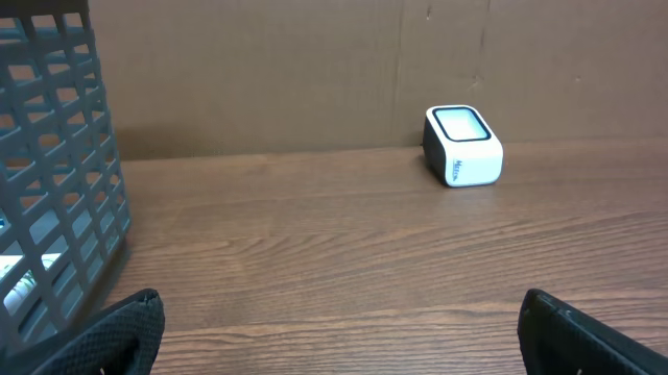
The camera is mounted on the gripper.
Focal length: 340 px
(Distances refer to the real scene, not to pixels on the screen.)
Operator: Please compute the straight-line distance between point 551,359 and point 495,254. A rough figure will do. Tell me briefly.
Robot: From point 551,359 to point 495,254 it is 0.32 m.
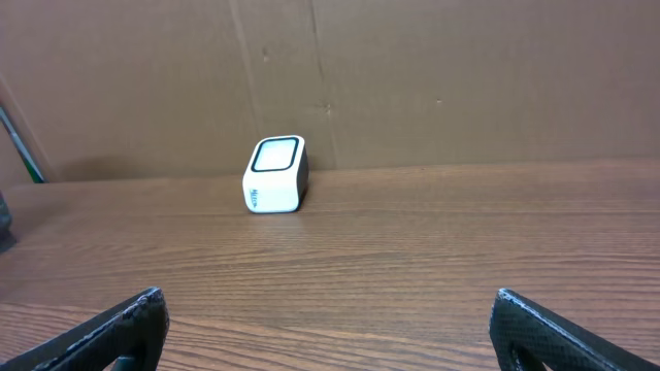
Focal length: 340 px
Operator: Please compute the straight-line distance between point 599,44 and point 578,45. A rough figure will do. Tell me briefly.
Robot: From point 599,44 to point 578,45 it is 0.03 m.
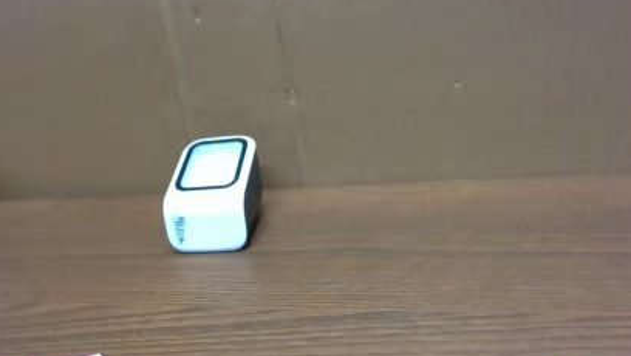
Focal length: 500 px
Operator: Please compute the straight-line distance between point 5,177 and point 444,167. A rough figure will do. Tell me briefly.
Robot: From point 5,177 to point 444,167 it is 0.66 m.
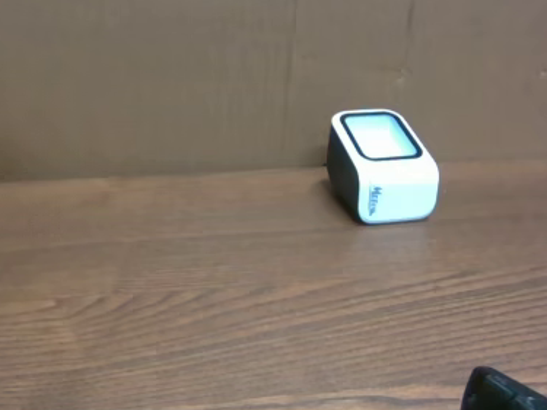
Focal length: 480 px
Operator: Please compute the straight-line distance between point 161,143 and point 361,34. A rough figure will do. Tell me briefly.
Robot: From point 161,143 to point 361,34 it is 0.28 m.
